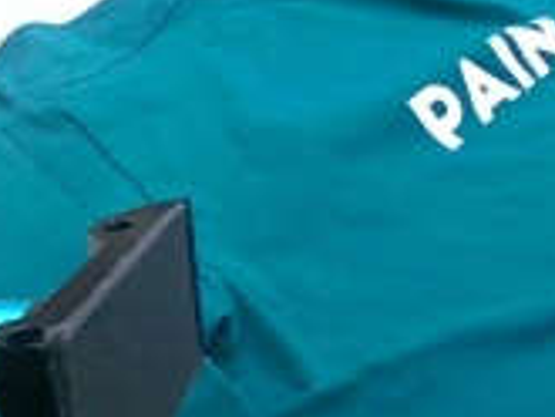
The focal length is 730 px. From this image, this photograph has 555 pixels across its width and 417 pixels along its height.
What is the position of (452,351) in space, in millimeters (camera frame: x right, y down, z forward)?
(45, 37, 184)

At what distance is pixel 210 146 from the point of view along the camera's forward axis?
9.99 inches

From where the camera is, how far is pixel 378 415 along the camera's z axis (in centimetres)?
17.5

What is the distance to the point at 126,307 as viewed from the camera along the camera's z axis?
85 millimetres

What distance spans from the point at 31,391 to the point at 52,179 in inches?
6.61

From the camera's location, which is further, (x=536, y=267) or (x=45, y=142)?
(x=45, y=142)

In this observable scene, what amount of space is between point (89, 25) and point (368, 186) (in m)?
0.15

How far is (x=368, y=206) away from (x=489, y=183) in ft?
0.14

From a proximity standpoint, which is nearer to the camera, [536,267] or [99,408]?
[99,408]

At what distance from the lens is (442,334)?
0.615ft

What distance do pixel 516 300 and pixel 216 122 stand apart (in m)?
0.12

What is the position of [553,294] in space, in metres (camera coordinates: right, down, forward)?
(0.077, 0.024, 0.194)

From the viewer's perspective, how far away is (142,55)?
12.02 inches

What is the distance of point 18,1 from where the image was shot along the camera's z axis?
371 mm

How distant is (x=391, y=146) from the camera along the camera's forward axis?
0.25 m

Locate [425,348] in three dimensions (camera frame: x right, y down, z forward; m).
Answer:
(0.039, 0.036, 0.185)

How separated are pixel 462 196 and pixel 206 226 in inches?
3.17

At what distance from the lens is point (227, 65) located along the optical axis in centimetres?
29.3

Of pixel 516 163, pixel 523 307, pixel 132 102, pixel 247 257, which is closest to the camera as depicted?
pixel 523 307

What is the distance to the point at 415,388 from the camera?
17.8 cm

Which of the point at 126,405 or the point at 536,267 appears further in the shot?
the point at 536,267

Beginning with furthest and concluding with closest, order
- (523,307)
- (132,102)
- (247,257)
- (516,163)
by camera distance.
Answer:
(132,102), (516,163), (247,257), (523,307)
